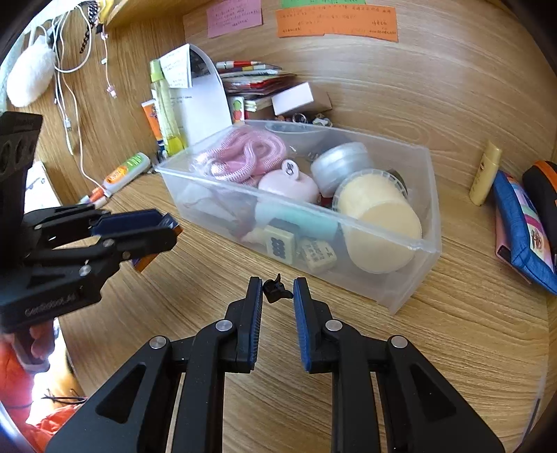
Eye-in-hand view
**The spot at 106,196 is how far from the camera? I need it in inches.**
12 in

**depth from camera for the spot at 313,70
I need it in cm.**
29 cm

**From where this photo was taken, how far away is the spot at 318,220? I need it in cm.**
13 cm

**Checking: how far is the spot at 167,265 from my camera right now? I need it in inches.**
8 in

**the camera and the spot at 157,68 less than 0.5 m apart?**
Yes

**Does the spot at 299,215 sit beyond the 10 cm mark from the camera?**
Yes

